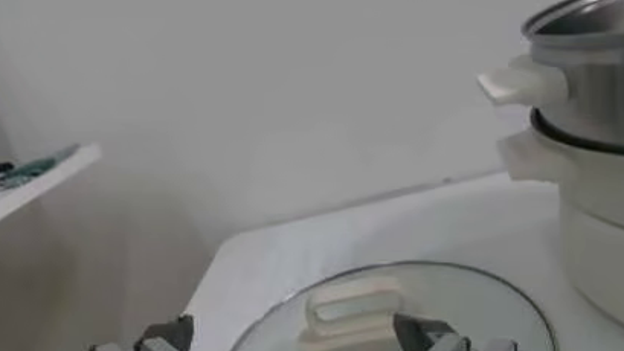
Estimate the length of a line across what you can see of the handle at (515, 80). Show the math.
Physical span ≈ 6.5 cm
Edges: (478, 80), (566, 80)
Span in the image = 566 − 478 = 88 px
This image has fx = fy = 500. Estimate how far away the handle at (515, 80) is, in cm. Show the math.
Distance from the camera = focal length × physical span / span in the image = 500 × 6.5 / 88 = 36.9 cm
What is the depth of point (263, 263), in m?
0.667
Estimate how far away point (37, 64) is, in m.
0.773
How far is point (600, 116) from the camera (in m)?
0.310
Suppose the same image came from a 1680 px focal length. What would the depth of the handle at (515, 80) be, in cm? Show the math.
Distance from the camera = focal length × physical span / span in the image = 1680 × 6.5 / 88 = 124.1 cm
